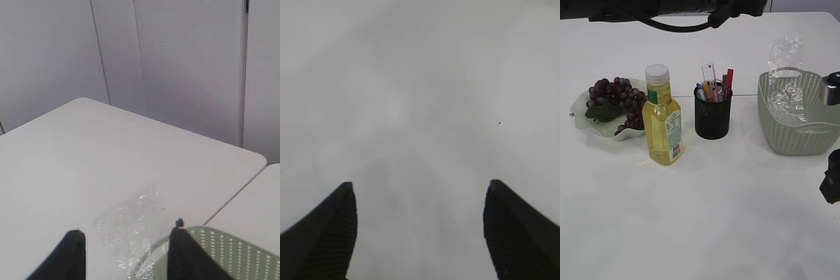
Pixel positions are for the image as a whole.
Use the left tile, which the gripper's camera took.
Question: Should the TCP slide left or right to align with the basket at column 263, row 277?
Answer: right

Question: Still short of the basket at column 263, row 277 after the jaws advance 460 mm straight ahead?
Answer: no

